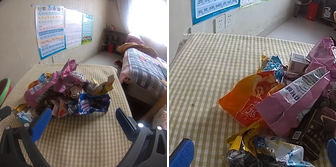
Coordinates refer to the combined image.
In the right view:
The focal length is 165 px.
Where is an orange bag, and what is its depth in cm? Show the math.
Pixel: (247, 98)
Edges: (231, 116), (275, 77)
Apparent span = √((275 - 231)² + (116 - 77)²) = 59 px
Physical span ≈ 9.0 cm
Distance = focal length · physical span / apparent span = 165 · 9.0 / 59 = 25.2 cm
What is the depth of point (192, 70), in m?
0.32
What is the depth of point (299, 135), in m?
0.20
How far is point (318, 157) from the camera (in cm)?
20.3
